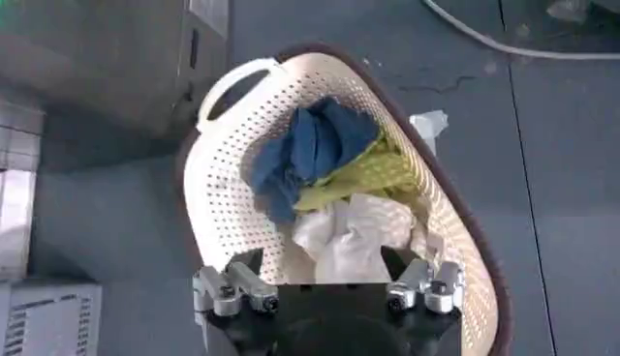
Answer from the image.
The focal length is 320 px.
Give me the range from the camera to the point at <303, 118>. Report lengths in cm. The estimated depth of the point at <303, 118> from the camera is 60.2 cm.
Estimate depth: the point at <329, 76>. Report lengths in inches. The point at <329, 76> sits 22.2 in from the camera.
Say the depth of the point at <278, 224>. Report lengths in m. Measured from the camera, the point at <278, 224> is 0.780 m away.
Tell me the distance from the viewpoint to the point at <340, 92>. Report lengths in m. The camera is separated from the point at <340, 92> by 0.596 m.
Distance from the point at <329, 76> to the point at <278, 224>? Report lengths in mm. From the point at <278, 224> to the point at <329, 76> it is 379 mm.
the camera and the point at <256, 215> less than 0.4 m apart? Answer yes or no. No
